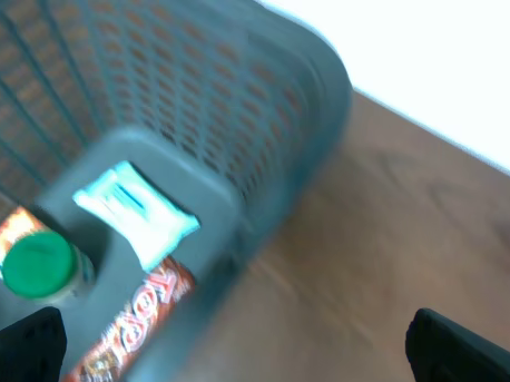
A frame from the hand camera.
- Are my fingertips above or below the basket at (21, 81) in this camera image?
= below
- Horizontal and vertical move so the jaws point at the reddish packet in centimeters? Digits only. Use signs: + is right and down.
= -14.8, +26.0
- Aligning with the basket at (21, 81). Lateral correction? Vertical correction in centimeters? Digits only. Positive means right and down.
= -20.3, -2.3
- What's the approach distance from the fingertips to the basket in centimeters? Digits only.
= 28.8
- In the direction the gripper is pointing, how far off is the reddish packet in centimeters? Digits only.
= 18.1
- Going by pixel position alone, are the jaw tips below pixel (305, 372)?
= no
